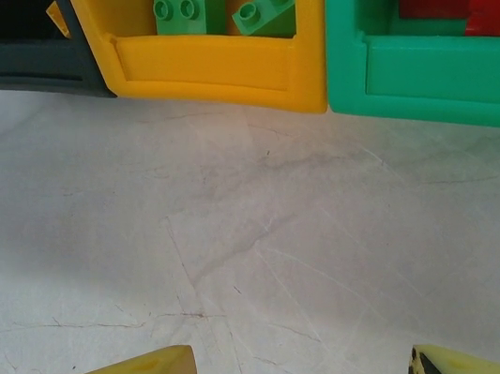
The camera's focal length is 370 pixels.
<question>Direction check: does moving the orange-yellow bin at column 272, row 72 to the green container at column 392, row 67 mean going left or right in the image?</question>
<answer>right</answer>
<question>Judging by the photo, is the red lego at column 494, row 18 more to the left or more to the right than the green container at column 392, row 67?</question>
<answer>right</answer>
